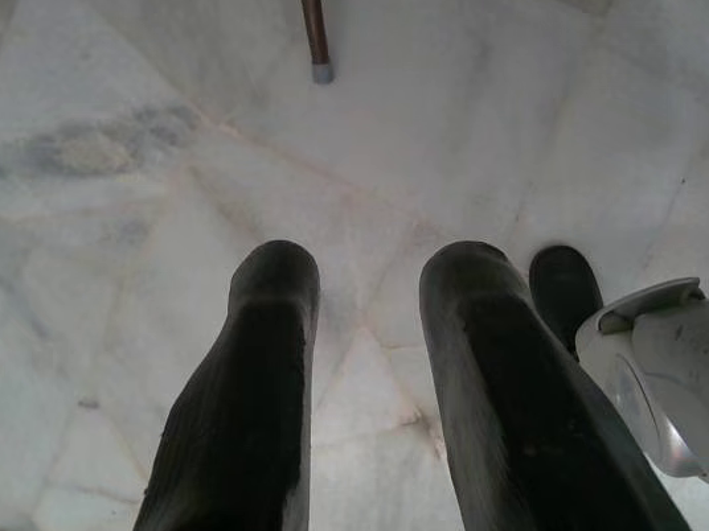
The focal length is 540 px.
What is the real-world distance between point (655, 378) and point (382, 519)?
1.546 ft

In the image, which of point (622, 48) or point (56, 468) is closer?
point (622, 48)

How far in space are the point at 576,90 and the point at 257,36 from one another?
0.369 metres

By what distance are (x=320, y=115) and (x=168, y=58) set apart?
0.209 metres

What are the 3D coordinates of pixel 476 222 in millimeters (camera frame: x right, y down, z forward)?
(137, -49, 621)

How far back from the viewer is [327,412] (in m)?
0.667

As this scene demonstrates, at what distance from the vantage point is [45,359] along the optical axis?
711 millimetres

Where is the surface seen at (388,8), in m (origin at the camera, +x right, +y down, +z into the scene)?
(0.038, -0.294, 0.613)

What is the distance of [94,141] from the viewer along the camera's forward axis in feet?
2.230

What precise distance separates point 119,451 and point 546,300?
1.849ft

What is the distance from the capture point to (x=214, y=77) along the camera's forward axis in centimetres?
64.8

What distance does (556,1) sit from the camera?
59.0 cm

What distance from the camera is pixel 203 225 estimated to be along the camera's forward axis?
0.665 metres

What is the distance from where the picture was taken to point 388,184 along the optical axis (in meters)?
0.629

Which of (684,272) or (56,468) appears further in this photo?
(56,468)

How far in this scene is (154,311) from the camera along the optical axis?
0.682 meters

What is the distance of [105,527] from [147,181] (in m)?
0.461

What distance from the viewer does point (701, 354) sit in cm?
26.2

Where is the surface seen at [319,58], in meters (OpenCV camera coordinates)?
(-0.040, -0.232, 0.601)

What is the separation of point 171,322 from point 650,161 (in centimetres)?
58.5
